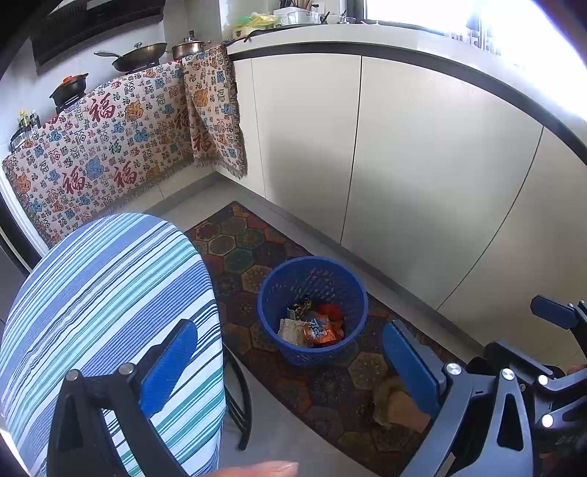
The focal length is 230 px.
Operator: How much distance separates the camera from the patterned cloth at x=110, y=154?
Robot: 70 centimeters
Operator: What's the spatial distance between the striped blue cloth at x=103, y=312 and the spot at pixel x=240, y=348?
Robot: 48 centimeters
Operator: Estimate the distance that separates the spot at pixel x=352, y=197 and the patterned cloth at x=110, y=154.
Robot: 103 centimeters
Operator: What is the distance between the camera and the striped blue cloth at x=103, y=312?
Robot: 25 centimeters
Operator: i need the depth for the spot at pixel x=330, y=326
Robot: 64 centimeters
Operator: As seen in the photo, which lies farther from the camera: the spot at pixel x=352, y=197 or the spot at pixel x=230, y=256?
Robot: the spot at pixel x=230, y=256
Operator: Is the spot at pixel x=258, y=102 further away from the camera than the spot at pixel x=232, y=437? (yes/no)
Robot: yes
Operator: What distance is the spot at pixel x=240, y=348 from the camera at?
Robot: 67 centimeters
